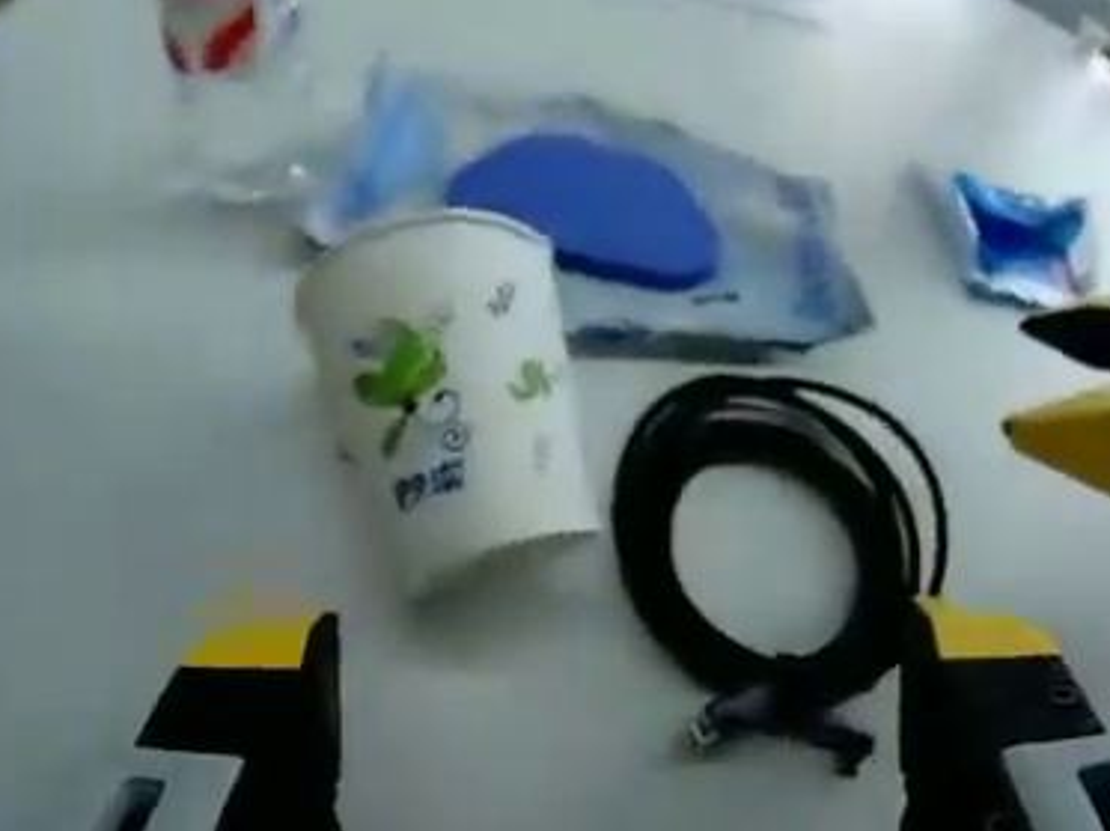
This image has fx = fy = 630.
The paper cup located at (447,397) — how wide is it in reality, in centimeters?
6.1
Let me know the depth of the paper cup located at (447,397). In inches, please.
5.2
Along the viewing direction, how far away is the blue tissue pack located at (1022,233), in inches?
12.2
